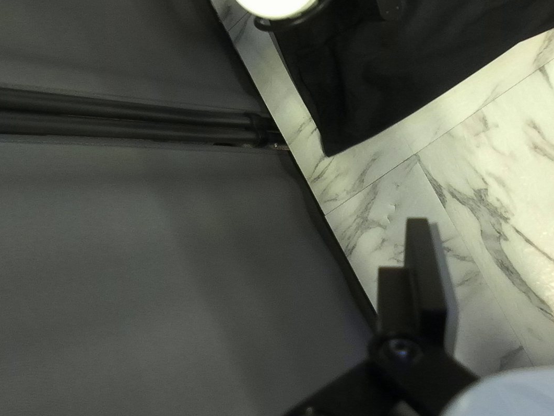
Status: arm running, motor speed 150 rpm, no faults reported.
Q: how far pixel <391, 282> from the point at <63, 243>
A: 44.4 cm
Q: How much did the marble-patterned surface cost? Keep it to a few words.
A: Can't tell from the photo.
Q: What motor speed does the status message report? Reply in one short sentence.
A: The reported motor speed is 150 rpm.
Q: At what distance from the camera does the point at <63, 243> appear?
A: 51.8 cm
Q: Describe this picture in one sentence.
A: A black gripper hovers over a white marble-patterned surface with a black item on it, next to a dark grey panel crossed by black bars.
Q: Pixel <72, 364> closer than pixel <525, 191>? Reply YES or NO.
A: YES
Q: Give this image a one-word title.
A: Marble
